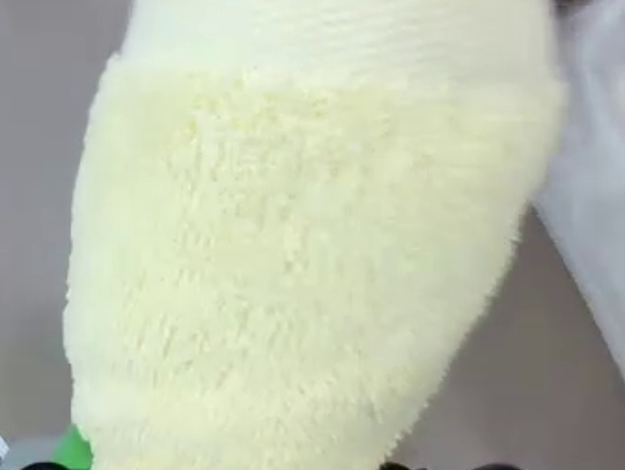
5.5 cm: is the yellow towel at (314, 273) farther than that from the camera? Yes or no? Yes.
How far is the yellow towel at (314, 273) to the point at (8, 131)? Give it in centimeters. Approx. 29.9 cm.
What's the depth to the point at (325, 469)? Give it in centimeters. Approx. 9.6 cm.
Camera-to-point at (517, 32) range? Give it in centimeters. Approx. 8.3 cm.
How far is the point at (8, 131) from me, looking through this camera? Give it in centimeters. Approx. 33.1 cm.
what depth is the point at (306, 297) at
Give it in centimeters. Approx. 8.7 cm.
